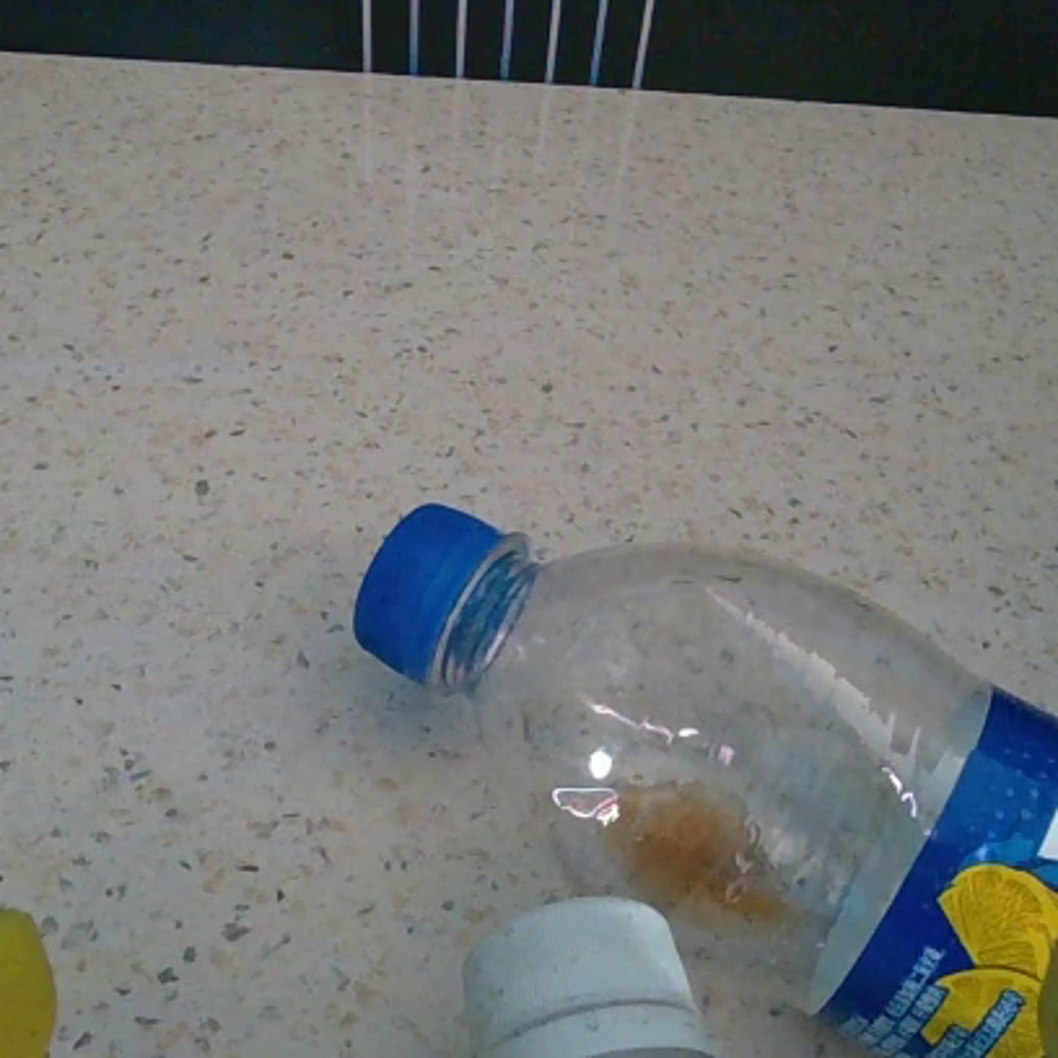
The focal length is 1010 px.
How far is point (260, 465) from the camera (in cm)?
24.3
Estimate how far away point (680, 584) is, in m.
0.156
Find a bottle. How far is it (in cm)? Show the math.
Location: (750, 755)
Opposite edges: (755, 973), (932, 644)
Apparent size = √((932 - 755)² + (973 - 644)²) = 374 px
Actual size ≈ 5.7 cm
Depth = focal length × actual size / apparent size = 1010 × 5.7 / 374 = 15.4 cm
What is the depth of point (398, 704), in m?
0.202
